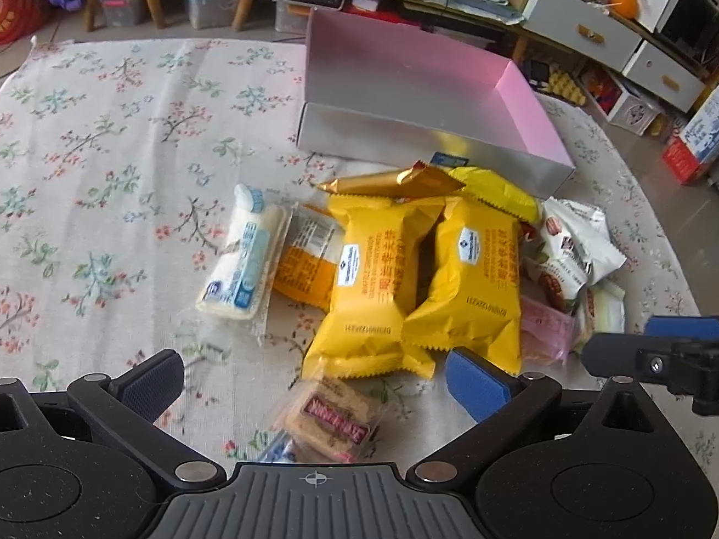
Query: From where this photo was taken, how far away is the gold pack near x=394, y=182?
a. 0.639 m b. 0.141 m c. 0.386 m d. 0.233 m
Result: d
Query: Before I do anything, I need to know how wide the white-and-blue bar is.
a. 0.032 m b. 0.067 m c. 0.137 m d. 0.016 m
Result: a
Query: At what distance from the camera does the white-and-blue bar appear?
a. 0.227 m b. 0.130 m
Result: a
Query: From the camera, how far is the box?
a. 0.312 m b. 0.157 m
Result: a
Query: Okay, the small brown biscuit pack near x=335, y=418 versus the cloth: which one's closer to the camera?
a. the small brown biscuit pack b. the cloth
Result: a
